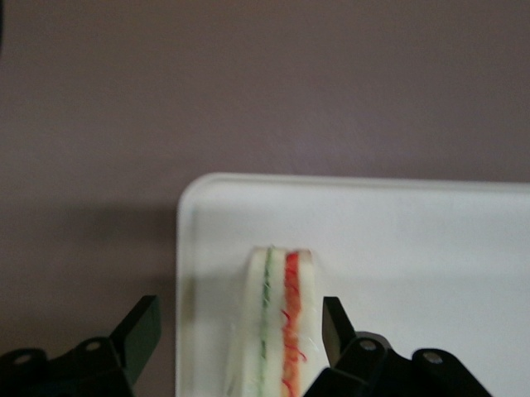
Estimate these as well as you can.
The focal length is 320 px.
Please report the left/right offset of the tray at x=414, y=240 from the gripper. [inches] Probably 5.6 inches right.
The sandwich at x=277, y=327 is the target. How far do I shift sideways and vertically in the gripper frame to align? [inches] It's 0.8 inches right and 1.7 inches down in the gripper's frame.
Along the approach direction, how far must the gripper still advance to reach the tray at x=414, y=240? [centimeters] 11.7 centimeters ahead.
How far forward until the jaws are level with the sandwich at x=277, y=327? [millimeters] It's 50 millimeters.
